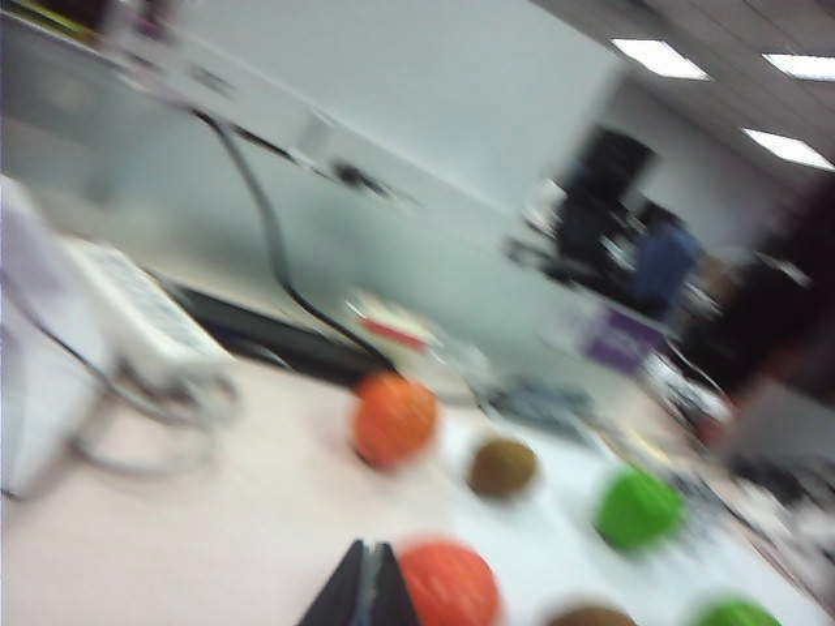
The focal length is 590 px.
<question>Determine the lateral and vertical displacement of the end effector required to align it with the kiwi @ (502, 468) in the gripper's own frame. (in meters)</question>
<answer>Right by 0.070 m, down by 0.286 m.</answer>
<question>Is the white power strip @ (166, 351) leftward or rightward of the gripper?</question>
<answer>Left.</answer>
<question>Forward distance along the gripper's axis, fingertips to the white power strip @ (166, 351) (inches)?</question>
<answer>11.4 in.</answer>
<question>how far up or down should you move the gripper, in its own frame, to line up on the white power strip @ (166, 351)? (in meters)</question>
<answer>Down by 0.147 m.</answer>
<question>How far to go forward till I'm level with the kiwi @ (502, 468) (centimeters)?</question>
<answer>32.0 cm.</answer>
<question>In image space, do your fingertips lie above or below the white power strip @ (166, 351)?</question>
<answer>Below.</answer>
